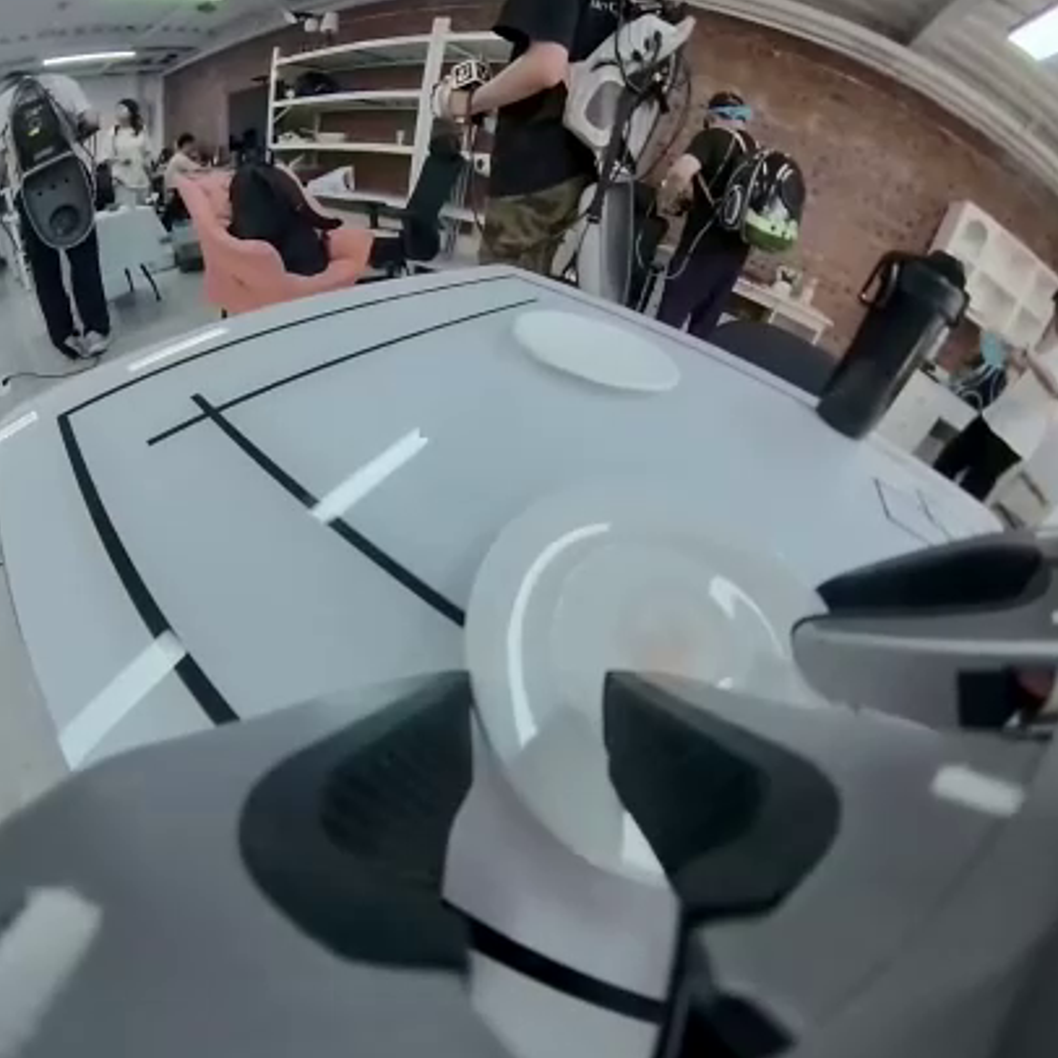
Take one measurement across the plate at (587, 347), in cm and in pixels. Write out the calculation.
Real span ≈ 15.6 cm
Opposite edges: (514, 322), (680, 377)
Span in the image = √((680 - 514)² + (377 - 322)²) = 175 px
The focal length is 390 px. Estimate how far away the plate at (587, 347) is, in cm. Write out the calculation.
Depth = focal length × real span / span in the image = 390 × 15.6 / 175 = 34.8 cm
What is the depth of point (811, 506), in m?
0.236
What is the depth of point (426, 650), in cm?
12.3
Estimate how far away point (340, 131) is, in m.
2.714
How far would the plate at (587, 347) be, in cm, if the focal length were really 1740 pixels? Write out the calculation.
Depth = focal length × real span / span in the image = 1740 × 15.6 / 175 = 155.1 cm
